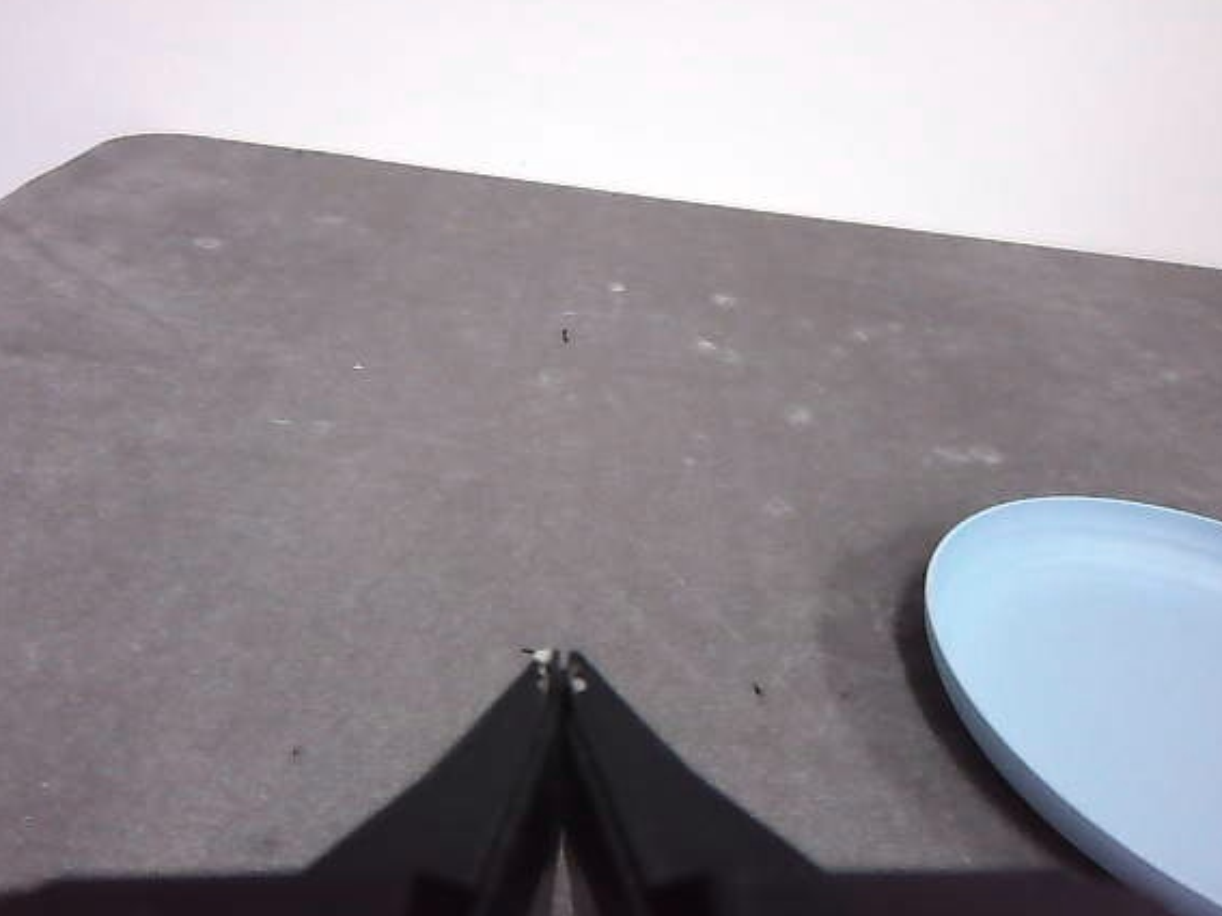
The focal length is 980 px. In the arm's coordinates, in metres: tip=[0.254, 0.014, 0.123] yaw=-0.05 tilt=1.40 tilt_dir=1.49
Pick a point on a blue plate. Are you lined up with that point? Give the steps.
Blue plate: pixel (1104, 660)
Spot straight below the gripper: below the picture
Offset right in the picture ≈ 0.200 m
Offset up in the picture ≈ 0.159 m
Picture right, in the arm's axes = (cos(yaw), sin(yaw)) = (cos(-0.05), sin(-0.05)) = (0.999, -0.050)
Picture up, in the arm's axes = (-sin(yaw), cos(yaw)) = (0.050, 0.999)
Move = offset right × picture right + offset up × picture up = 0.200 × (0.999, -0.050) + 0.159 × (0.050, 0.999) = (0.208, 0.149) m
New position = tip + move = (0.254, 0.014) + (0.208, 0.149) = (0.462, 0.163) m
Length of the move = √(0.208² + 0.149²) = 0.256 m
Lined up (within 0.02 m)? 0.256 ≥ 0.02, so no
